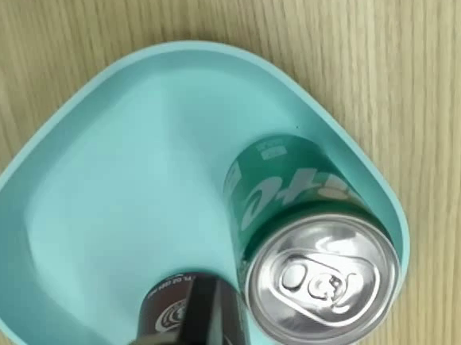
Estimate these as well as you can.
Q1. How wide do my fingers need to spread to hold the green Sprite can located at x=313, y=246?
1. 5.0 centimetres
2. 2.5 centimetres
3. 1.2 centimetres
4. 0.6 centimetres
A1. 1. 5.0 centimetres

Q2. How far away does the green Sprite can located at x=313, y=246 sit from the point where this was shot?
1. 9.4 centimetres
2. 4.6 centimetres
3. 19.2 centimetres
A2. 3. 19.2 centimetres

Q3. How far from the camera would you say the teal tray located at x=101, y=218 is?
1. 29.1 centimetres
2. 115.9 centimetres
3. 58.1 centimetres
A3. 1. 29.1 centimetres

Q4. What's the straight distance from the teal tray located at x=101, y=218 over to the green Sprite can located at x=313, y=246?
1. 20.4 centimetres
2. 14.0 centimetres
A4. 2. 14.0 centimetres

